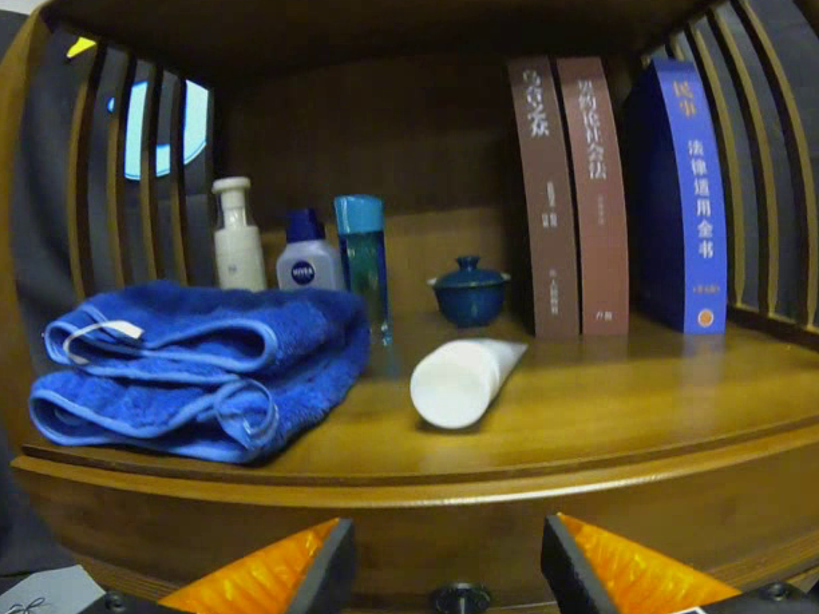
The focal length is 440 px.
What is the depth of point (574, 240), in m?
0.316
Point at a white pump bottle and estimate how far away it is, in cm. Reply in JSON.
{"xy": [236, 236], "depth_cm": 34.2}
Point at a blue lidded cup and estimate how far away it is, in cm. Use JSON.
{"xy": [469, 290], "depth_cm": 36.2}
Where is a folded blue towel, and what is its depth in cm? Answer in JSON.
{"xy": [204, 368], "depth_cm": 17.6}
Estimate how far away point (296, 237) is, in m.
0.366
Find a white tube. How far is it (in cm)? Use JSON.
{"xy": [463, 381], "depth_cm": 18.2}
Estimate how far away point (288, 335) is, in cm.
19.5
